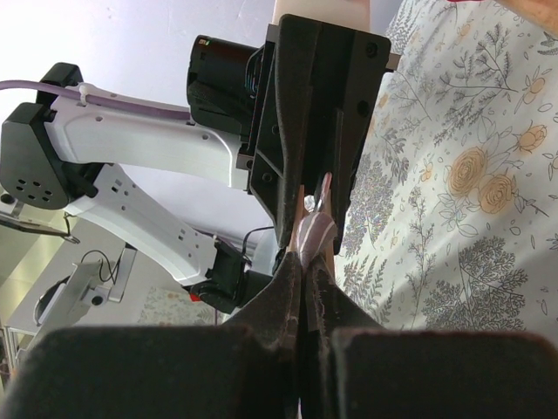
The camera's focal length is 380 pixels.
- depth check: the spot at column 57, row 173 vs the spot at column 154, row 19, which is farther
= spot at column 154, row 19
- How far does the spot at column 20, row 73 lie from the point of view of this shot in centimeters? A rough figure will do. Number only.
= 71
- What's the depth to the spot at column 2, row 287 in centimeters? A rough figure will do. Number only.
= 361
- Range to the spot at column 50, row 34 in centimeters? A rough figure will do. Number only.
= 66
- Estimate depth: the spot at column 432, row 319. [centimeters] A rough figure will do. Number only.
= 26
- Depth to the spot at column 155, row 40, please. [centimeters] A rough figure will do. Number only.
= 65
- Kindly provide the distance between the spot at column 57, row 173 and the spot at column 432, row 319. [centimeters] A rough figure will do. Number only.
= 36
